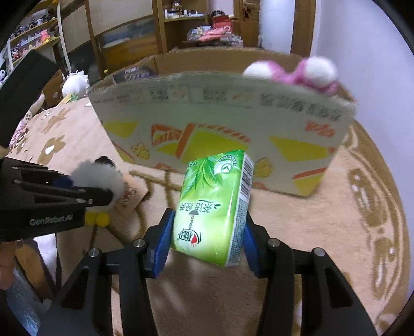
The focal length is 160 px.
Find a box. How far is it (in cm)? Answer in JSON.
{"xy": [220, 124], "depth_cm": 11.1}
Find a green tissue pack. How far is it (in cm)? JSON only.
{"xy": [215, 207], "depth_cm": 9.4}
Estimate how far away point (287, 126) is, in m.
0.094
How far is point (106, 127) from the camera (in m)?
0.154
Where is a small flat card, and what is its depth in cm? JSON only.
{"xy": [131, 191], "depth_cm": 16.9}
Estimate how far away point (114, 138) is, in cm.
16.6
